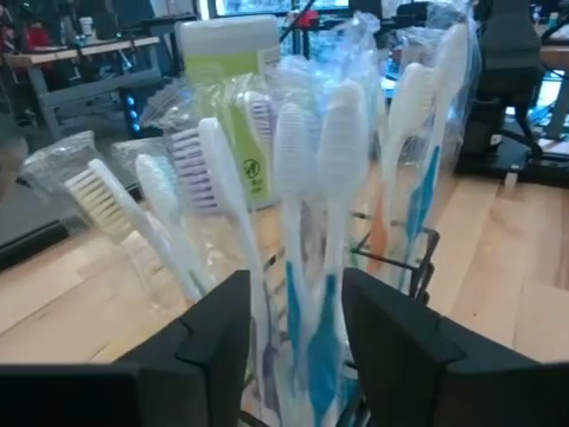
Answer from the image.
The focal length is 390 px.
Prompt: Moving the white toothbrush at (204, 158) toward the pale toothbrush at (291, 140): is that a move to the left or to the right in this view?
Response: Right

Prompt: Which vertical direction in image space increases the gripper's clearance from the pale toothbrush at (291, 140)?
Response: Down

